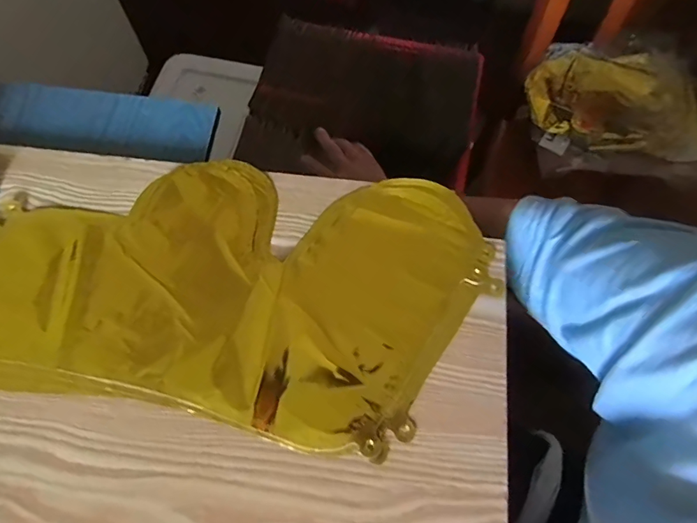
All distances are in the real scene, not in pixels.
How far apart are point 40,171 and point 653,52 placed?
0.875 m

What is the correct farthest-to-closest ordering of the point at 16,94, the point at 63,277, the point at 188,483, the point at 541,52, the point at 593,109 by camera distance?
the point at 541,52 > the point at 593,109 > the point at 16,94 > the point at 63,277 > the point at 188,483

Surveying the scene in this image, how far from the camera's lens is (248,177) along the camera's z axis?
0.387 m

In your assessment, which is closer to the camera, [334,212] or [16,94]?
[334,212]

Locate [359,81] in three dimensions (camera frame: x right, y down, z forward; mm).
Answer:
(21, -336, 837)

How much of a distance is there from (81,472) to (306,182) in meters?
0.278

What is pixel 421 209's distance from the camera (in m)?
0.375

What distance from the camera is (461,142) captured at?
86.5 centimetres

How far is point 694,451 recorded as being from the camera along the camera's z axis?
0.781ft

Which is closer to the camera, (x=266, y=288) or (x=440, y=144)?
(x=266, y=288)

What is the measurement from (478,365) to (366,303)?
0.313ft

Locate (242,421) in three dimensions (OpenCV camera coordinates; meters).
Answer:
(-0.076, 0.114, 0.314)

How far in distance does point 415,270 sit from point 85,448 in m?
0.276

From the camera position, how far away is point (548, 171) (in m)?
0.706

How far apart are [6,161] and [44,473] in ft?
0.888

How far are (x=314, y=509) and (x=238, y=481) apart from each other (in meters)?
0.056

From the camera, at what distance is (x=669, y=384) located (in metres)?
0.250

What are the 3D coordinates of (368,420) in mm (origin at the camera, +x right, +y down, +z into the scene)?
(14, 114, 321)

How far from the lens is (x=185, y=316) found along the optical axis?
342 mm

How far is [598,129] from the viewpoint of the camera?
0.701 meters

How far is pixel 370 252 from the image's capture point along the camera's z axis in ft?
1.182

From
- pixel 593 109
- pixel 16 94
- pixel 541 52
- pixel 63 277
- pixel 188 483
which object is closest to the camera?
pixel 188 483

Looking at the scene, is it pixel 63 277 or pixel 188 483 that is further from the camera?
pixel 63 277
